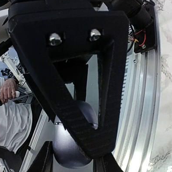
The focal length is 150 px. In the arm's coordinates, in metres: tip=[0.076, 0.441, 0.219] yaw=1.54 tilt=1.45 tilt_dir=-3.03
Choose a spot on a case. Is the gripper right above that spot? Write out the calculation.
Case: at (68, 148)
Where the gripper would land: (164, 167)
Gap right in the picture ~ 0.012 m, ignoring height (the point only appears left of the landing spot because of the viewpoint)
Gap up in the picture ~ -0.008 m, ignoring height (the point only appears above the landing spot because of the viewpoint)
Picture right, in the arm's axes = (cos(yaw), sin(yaw)) = (cos(1.54), sin(1.54)) = (0.031, 1.000)
Picture up, in the arm's axes = (-sin(yaw), cos(yaw)) = (-1.000, 0.031)
Move = gap right * picture right + gap up * picture up = 0.012 * (0.031, 1.000) + (-0.008) * (-1.000, 0.031) = (0.008, 0.012) m
Target = tip + move = (0.076, 0.441) + (0.008, 0.012) = (0.084, 0.453) m
Distance to move = sqrt(0.008**2 + 0.012**2) = 0.014 m
Lined up (within 0.02 m)? 0.014 < 0.02, so yes
